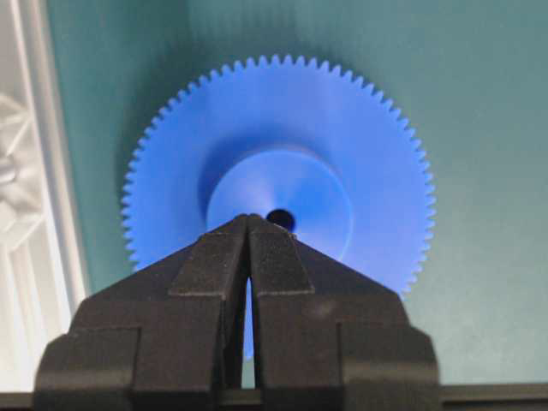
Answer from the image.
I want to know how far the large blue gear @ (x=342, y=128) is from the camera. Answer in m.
0.220 m from the camera.

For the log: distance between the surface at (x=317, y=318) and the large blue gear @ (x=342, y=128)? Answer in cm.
Somewhere around 14.1 cm.

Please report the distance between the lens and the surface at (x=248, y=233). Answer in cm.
Looks like 14.6 cm.

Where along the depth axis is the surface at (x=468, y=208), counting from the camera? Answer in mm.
About 238 mm from the camera.

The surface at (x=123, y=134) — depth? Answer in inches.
I'd say 9.1 in.

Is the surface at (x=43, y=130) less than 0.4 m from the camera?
Yes.

